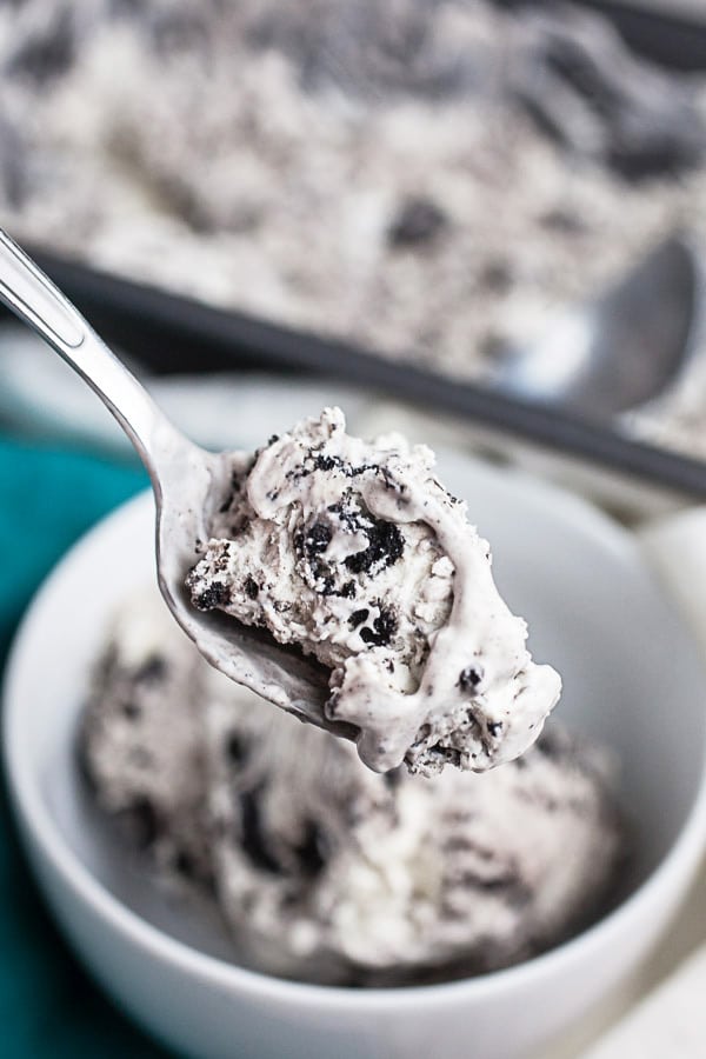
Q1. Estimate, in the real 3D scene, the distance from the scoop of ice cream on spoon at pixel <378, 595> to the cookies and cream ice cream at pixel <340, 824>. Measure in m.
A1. 0.075 meters

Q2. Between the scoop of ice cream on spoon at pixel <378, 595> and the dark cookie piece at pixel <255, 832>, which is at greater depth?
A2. the dark cookie piece

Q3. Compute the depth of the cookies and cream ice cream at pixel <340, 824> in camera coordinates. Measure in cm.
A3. 37.2 centimeters

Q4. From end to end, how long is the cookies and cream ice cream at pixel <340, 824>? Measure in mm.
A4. 100 millimeters

